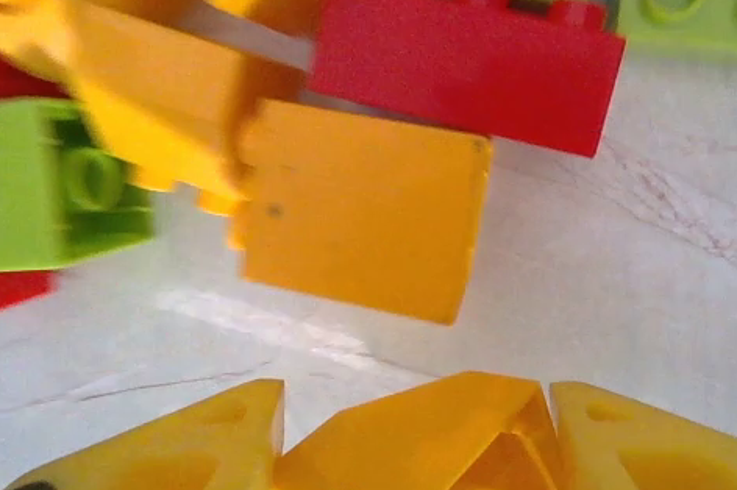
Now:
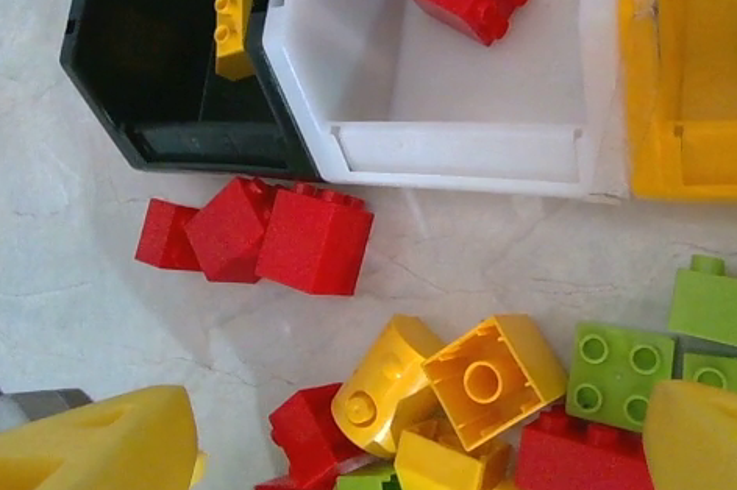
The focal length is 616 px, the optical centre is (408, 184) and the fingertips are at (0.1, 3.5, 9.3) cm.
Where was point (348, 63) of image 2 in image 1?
out of view
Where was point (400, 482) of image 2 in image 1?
[97, 127]
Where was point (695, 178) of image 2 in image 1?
out of view
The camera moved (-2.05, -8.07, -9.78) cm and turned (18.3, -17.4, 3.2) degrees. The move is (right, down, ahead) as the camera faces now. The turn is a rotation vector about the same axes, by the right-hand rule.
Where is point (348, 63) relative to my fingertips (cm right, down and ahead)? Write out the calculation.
Match in image 1: out of view, so can't triangulate
Depth by eye ≈ 24.7 cm
Right of the camera = (x − centre x) × depth ÷ focal length = (348 − 408) × 24.7 ÷ 616 = -2.4 cm
Down from the camera = (y − centre y) × depth ÷ focal length = (63 − 184) × 24.7 ÷ 616 = -4.9 cm
Offset = (right, down, depth) − fingertips = (-2.4, -4.9, 24.7) − (0.1, 3.5, 9.3) = (-2.5, -8.4, 15.4) cm
If I closed now, would that point be between the fingertips? no
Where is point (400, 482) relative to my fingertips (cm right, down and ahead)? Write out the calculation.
Match in image 1: (97, 127)
Lens distortion: small
Without the rotation = (97, 127) rotated by (-18.3, 17.4, -3.2) degrees = (306, 335)
Disparity in y = 335 − 482 = -147 px
Pixels from centre = 335 − 184 = 151 px
Depth = (focal length × move down − pixels from centre × move ahead) ÷ disparity = (616 × (-8.07) − 151 × (-9.78)) ÷ (-147) = (-4971.12 − (-1476.78)) ÷ (-147) = -3494.34 ÷ (-147) = 23.8 cm
Right of the camera = (x − centre x) × depth ÷ focal length = (400 − 408) × 23.8 ÷ 616 = -0.3 cm
Down from the camera = (y − centre y) × depth ÷ focal length = (482 − 184) × 23.8 ÷ 616 = 11.5 cm
Offset = (right, down, depth) − fingertips = (-0.3, 11.5, 23.8) − (0.1, 3.5, 9.3) = (-0.4, 8.0, 14.5) cm
If I closed now, would that point be between the fingertips? no
